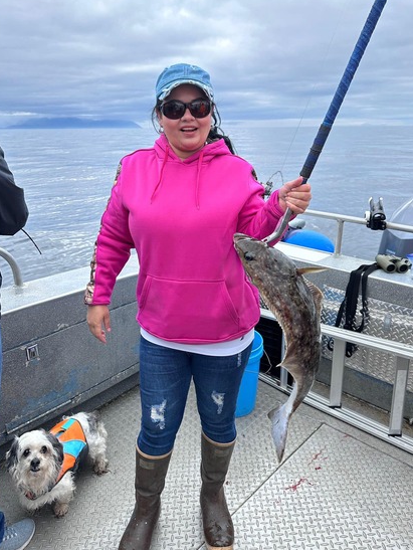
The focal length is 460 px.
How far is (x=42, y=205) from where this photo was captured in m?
14.1

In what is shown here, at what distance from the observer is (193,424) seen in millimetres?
3453

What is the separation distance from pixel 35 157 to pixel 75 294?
33.8m

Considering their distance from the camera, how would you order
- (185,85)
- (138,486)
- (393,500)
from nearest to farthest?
(185,85)
(138,486)
(393,500)

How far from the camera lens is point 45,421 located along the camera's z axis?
3.26 meters

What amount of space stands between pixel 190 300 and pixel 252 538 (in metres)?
1.45

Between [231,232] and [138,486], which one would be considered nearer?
[231,232]

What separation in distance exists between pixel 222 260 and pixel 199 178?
0.36 metres

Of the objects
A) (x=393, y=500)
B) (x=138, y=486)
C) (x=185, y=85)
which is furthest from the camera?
(x=393, y=500)

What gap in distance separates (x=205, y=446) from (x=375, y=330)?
5.71 feet

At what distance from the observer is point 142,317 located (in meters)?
2.12

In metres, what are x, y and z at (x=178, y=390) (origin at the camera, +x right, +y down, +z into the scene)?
(-0.13, 0.54, 2.17)

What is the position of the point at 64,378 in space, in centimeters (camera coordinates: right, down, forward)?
(-100, 73, 323)

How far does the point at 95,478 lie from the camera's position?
9.71 ft

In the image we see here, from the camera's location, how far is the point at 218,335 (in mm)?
2003

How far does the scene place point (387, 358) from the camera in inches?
138

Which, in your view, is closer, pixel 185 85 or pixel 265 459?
pixel 185 85

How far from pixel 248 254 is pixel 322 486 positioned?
1.87 metres

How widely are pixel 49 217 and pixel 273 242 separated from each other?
1153cm

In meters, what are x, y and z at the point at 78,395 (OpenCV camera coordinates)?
(-0.93, 0.88, 3.37)

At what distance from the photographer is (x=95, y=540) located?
2.51 m

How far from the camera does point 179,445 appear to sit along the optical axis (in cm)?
324

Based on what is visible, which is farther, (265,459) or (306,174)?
(265,459)
